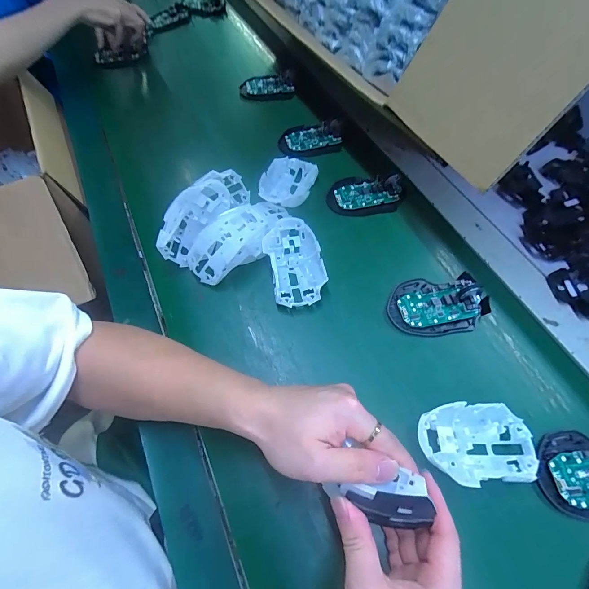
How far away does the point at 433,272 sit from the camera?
0.431m

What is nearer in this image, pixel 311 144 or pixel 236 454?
pixel 236 454

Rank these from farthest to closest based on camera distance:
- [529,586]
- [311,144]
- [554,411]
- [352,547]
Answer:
[311,144] > [554,411] > [529,586] > [352,547]

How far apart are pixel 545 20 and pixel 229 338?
47.9cm

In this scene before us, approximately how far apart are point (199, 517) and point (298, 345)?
0.629 ft

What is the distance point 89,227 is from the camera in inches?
20.93

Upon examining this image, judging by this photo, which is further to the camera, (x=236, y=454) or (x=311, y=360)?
(x=311, y=360)

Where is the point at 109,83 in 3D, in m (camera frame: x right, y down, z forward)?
(-0.371, -0.424, 0.677)

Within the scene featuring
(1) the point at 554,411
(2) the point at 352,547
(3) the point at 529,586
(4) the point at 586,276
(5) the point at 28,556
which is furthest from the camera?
(4) the point at 586,276

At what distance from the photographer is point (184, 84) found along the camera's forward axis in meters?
0.683

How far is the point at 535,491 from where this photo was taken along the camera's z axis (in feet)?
1.031

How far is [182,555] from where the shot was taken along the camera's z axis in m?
0.298

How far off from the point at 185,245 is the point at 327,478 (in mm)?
322

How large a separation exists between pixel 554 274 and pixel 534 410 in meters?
0.180

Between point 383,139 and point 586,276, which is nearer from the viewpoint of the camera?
point 586,276

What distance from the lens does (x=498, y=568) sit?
0.957 feet

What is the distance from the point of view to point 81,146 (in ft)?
2.459

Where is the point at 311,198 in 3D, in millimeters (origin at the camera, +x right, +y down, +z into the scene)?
(25, -143, 503)

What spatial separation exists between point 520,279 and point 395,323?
0.575ft

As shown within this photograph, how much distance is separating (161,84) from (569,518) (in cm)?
89.4

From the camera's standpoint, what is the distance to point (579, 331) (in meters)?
0.390

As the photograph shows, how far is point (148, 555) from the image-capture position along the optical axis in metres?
0.266

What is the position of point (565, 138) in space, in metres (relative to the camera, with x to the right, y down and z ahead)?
(0.432, -0.250, 0.538)
